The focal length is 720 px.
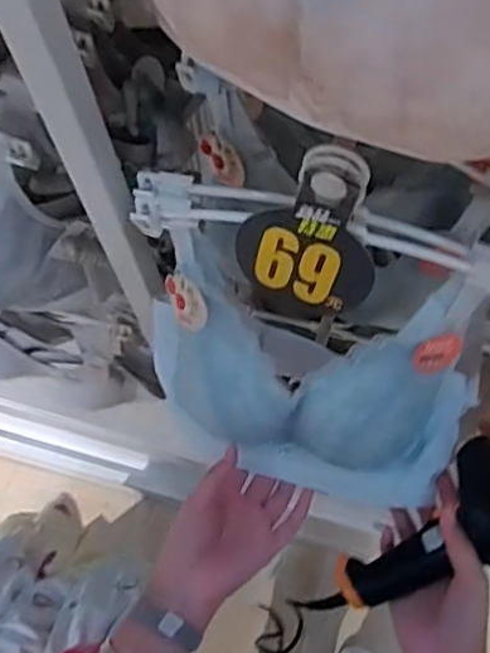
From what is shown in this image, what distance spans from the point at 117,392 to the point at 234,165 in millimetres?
452

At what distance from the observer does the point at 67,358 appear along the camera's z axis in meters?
0.976

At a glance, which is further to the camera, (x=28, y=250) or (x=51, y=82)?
(x=28, y=250)

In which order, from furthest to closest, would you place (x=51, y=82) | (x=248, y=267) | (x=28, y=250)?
(x=28, y=250)
(x=248, y=267)
(x=51, y=82)

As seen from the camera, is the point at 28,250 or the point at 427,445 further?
the point at 28,250

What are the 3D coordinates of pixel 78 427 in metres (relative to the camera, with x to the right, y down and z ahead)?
(-0.340, 0.213, 1.513)

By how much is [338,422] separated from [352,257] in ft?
0.429

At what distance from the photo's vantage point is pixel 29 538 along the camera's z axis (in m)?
0.986

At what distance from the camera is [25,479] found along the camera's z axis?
1.597 meters

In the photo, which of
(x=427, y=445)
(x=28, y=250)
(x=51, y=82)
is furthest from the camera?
(x=28, y=250)

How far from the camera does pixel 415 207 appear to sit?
0.586 m

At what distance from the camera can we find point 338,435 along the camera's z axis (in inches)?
21.07

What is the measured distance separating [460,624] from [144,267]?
37.3 cm

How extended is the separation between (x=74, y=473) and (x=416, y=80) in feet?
4.605

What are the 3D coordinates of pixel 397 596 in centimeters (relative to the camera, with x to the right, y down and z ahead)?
(12.1, 21.4, 54.7)

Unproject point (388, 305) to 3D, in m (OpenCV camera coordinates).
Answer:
(0.124, -0.017, 0.612)

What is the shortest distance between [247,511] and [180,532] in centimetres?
6.0

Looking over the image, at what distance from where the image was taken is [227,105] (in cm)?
53.6

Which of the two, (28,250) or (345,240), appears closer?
(345,240)

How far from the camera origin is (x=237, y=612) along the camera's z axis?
55.24 inches

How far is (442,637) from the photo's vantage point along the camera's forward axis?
513 millimetres

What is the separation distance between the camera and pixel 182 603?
0.537 metres

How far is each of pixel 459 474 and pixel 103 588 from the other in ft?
1.825
